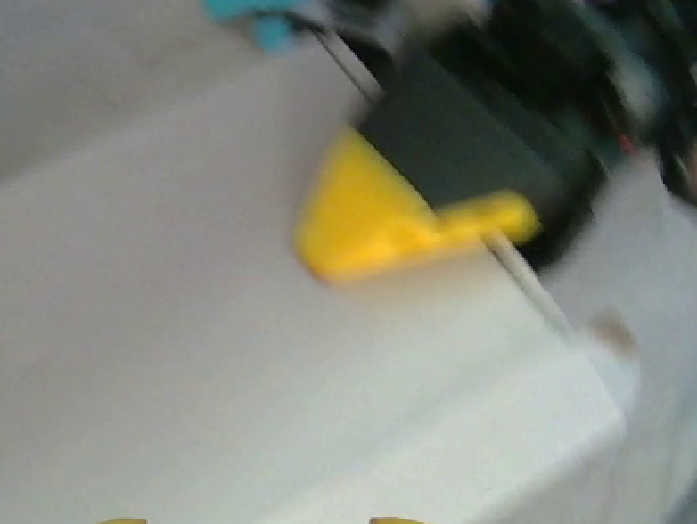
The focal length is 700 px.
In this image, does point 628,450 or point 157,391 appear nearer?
point 157,391

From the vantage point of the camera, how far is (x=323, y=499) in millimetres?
176

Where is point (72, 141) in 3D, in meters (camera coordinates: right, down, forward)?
(-0.119, -0.052, 0.290)

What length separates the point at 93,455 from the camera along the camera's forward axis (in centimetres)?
16.8

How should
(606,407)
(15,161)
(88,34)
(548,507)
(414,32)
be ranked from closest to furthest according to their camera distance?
(606,407)
(414,32)
(15,161)
(88,34)
(548,507)

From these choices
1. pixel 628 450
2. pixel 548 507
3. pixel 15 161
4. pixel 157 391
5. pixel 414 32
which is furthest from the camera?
pixel 628 450

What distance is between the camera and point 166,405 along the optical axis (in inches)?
6.98

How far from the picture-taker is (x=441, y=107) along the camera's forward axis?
198 mm

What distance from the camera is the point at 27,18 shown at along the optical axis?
29.8 cm

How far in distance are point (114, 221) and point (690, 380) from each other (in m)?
0.465

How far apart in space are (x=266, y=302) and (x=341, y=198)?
35 millimetres

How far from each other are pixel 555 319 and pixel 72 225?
14.1 centimetres

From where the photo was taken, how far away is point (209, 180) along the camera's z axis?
20.9cm

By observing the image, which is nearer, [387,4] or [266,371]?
[266,371]

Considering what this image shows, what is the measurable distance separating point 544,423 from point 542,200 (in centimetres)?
5.9

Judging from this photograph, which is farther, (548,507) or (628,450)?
(628,450)

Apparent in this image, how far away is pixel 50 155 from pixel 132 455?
0.530 ft

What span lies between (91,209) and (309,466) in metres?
0.095

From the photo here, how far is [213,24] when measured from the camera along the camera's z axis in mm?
367

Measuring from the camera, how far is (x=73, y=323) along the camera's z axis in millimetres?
181

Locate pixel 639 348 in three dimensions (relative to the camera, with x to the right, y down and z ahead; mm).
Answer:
(196, 60, 504)

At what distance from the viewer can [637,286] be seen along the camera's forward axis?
0.533 metres

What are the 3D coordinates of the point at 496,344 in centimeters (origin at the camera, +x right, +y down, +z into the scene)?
(4.1, 2.3, 20.2)
